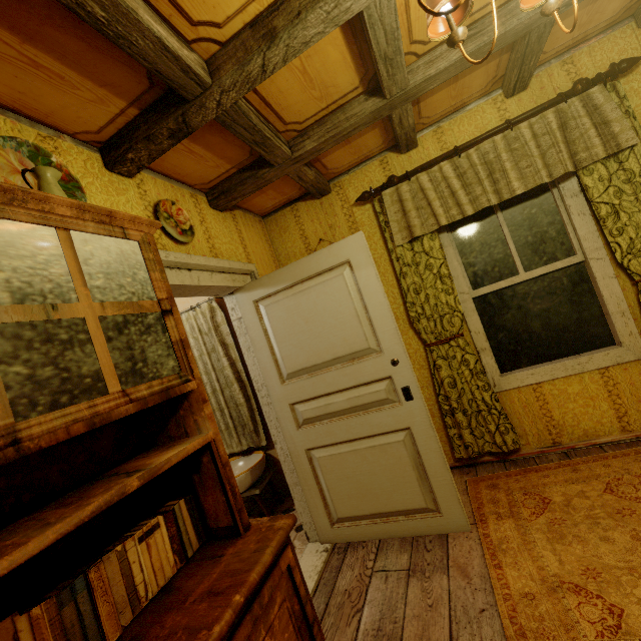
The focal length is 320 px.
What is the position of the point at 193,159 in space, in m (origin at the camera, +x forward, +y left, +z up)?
(2.12, 0.84, 1.06)

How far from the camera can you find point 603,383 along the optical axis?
2.47 m

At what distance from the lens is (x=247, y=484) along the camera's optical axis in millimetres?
3105

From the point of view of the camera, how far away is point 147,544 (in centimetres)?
104

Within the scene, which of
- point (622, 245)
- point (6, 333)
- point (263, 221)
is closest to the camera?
point (6, 333)

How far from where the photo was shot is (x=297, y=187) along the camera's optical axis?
3.01 m

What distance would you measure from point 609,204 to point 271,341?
2.63 m

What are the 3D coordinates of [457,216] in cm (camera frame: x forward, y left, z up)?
(257, -110, 83)

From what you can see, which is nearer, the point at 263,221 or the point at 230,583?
the point at 230,583

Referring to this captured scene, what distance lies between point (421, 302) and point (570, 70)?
201cm

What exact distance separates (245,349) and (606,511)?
8.39 feet

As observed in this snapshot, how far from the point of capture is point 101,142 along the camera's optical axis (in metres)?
1.73

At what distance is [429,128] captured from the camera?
2748mm

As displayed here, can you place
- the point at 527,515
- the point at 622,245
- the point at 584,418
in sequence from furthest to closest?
the point at 584,418 → the point at 622,245 → the point at 527,515

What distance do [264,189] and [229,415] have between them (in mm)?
2407

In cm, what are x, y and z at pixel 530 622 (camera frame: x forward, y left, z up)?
(145, -95, -136)

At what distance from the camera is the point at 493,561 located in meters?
1.82

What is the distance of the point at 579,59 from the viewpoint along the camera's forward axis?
2359 mm

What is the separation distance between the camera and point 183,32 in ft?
4.36

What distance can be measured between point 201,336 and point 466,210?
293 centimetres

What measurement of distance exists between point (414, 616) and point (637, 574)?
107cm

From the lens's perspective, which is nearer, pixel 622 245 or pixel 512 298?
pixel 622 245
